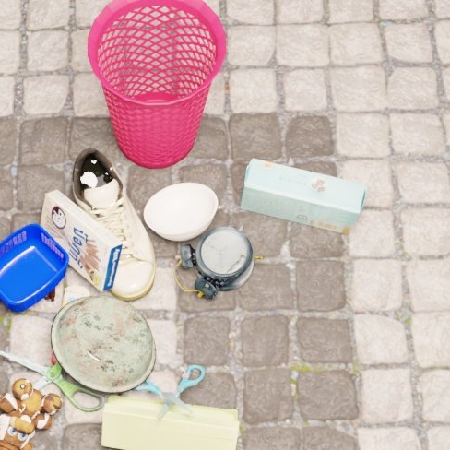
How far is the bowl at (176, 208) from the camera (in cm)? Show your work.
Edge pixels: (143, 210), (217, 210)
Actual size parallel to the image plane ~ 11.0 cm
Size in pixels = 217 - 143 = 74 px
Focal length ~ 850 px
Depth = focal length * actual size / size in pixels = 850 * 11.0 / 74 = 126.4 cm
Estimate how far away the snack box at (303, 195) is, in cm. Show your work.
Edge pixels: (244, 182), (361, 210)
Actual size parallel to the image plane ~ 17.8 cm
Size in pixels = sqrt((361 - 244)**2 + (210 - 182)**2) = 120 px
Depth = focal length * actual size / size in pixels = 850 * 17.8 / 120 = 126.1 cm
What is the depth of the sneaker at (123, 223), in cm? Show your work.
Edge pixels: (83, 150), (144, 295)
Actual size parallel to the image plane ~ 23.1 cm
Size in pixels = sqrt((144 - 83)**2 + (295 - 150)**2) = 157 px
Depth = focal length * actual size / size in pixels = 850 * 23.1 / 157 = 125.1 cm
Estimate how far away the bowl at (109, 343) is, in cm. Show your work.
Edge pixels: (51, 343), (155, 344)
Actual size parallel to the image plane ~ 14.5 cm
Size in pixels = sqrt((155 - 51)**2 + (344 - 343)**2) = 104 px
Depth = focal length * actual size / size in pixels = 850 * 14.5 / 104 = 118.5 cm
